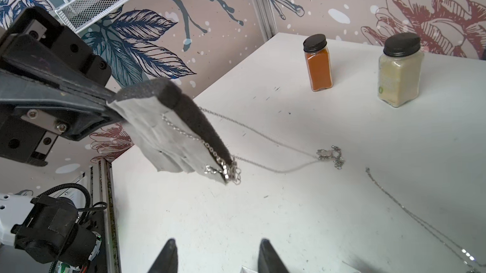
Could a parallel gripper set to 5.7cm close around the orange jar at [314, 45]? Yes
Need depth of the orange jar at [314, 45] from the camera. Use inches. Around 16.4in
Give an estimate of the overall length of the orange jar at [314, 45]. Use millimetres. Around 110mm
